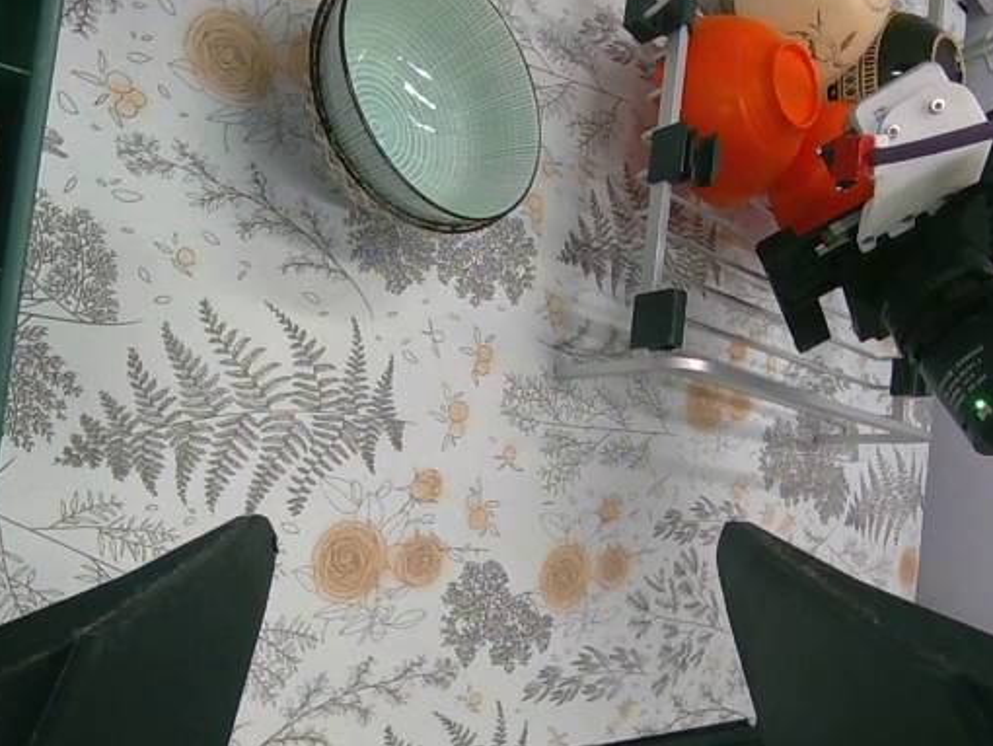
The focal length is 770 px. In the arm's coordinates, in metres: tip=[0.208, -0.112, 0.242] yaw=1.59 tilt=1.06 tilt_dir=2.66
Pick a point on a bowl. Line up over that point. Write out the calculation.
Bowl: pixel (423, 84)
Where the gripper would land: (157, 484)
Offset right in the image ~ 0.104 m
Offset up in the image ~ 0.183 m
Image right, in the arm's axes = (cos(yaw), sin(yaw)) = (cos(1.59), sin(1.59)) = (-0.019, 1.000)
Image up, in the arm's axes = (-sin(yaw), cos(yaw)) = (-1.000, -0.019)
Move = offset right * image right + offset up * image up = 0.104 * (-0.019, 1.000) + 0.183 * (-1.000, -0.019) = (-0.185, 0.101) m
Target = tip + move = (0.208, -0.112) + (-0.185, 0.101) = (0.023, -0.011) m
Length of the move = sqrt((-0.185)**2 + 0.101**2) = 0.211 m
Lined up before moving (within 0.02 m)? 0.211 >= 0.02, so no
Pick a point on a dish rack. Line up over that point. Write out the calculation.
Dish rack: pixel (661, 12)
Where the gripper would land: (157, 484)
Offset right in the image ~ 0.241 m
Offset up in the image ~ 0.254 m
Image right, in the arm's axes = (cos(yaw), sin(yaw)) = (cos(1.59), sin(1.59)) = (-0.019, 1.000)
Image up, in the arm's axes = (-sin(yaw), cos(yaw)) = (-1.000, -0.019)
Move = offset right * image right + offset up * image up = 0.241 * (-0.019, 1.000) + 0.254 * (-1.000, -0.019) = (-0.259, 0.236) m
Target = tip + move = (0.208, -0.112) + (-0.259, 0.236) = (-0.051, 0.124) m
Length of the move = sqrt((-0.259)**2 + 0.236**2) = 0.350 m
Lined up before moving (within 0.02 m)? 0.350 >= 0.02, so no
